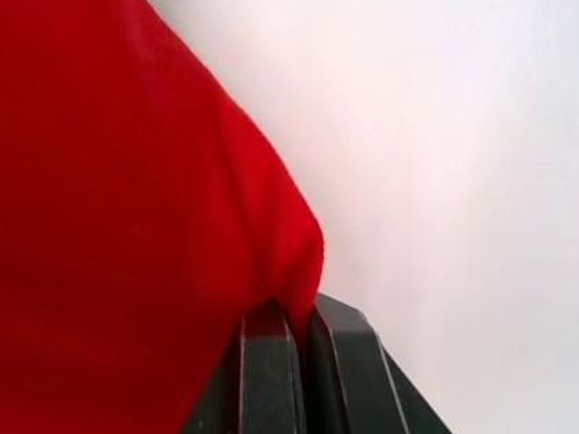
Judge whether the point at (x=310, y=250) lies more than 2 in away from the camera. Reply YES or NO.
YES

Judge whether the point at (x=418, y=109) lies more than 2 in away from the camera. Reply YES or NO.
YES

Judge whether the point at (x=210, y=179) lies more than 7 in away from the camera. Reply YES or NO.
NO

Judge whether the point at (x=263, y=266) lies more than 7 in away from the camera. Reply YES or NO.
NO

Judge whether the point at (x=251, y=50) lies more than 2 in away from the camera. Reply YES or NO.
YES

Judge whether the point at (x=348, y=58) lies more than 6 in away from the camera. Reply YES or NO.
NO

